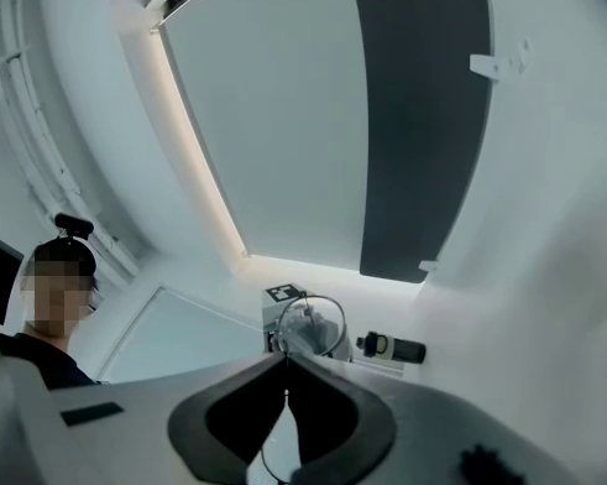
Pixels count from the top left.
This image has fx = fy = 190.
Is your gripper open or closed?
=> Closed, with fingertips together
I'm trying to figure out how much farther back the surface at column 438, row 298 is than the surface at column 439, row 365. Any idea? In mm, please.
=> From the camera, the surface at column 438, row 298 is more distant than the surface at column 439, row 365 by 128 mm.
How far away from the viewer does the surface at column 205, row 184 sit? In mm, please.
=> The image puts the surface at column 205, row 184 at a depth of 915 mm.
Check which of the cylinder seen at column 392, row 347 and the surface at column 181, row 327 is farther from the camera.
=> Between the cylinder seen at column 392, row 347 and the surface at column 181, row 327, the object deeper in the scene is the surface at column 181, row 327.
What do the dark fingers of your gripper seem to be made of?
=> Black plastic or rubber
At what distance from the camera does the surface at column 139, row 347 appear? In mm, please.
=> The surface at column 139, row 347 sits 864 mm from the camera.
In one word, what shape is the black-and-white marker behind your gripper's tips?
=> Square
